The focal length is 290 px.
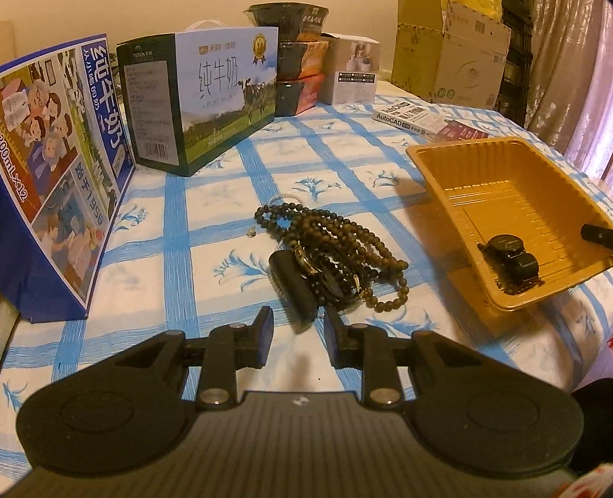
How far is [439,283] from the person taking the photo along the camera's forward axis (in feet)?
0.839

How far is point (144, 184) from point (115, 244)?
4.69 inches

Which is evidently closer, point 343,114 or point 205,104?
point 205,104

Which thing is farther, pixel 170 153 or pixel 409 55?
pixel 409 55

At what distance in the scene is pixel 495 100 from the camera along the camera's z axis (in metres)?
0.895

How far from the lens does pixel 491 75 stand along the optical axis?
798 mm

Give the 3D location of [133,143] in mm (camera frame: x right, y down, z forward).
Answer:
(-265, -160, 365)

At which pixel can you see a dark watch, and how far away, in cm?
(510, 253), 24.6 cm

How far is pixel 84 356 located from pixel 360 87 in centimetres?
74.6

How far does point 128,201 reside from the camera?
31.6 cm

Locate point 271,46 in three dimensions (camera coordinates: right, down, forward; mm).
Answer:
(-61, -359, 421)

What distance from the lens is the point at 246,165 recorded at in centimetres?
39.4

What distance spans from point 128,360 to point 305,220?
0.225 meters

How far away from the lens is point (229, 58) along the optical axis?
13.32 inches

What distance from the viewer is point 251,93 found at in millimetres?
431

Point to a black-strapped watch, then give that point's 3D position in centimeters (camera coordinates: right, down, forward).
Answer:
[331,282], at (2.0, 2.7, 23.2)

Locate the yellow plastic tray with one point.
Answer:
[483,183]

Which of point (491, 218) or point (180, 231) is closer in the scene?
point (180, 231)

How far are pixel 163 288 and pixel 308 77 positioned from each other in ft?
1.797

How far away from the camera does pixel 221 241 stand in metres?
0.280
